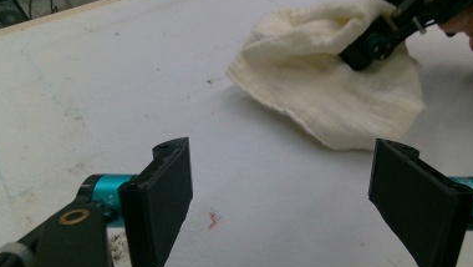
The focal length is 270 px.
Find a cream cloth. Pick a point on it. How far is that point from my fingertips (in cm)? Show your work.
Where the fingertips would meet: pixel (278, 160), depth ≈ 11.4 cm
Cream cloth: pixel (352, 107), depth ≈ 20.3 cm
Forward = object depth - fingertip depth = 20.3 - 11.4 = 8.9 cm
Right of the fingertips ≈ 6.4 cm
Down from the fingertips ≈ -3.3 cm
Total distance = sqrt(forward^2 + right^2 + down^2) = sqrt(8.9^2 + 6.4^2 + (-3.3)^2) = 11.4 cm
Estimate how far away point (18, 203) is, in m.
0.175
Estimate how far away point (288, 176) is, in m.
0.187
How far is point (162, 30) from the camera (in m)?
0.322
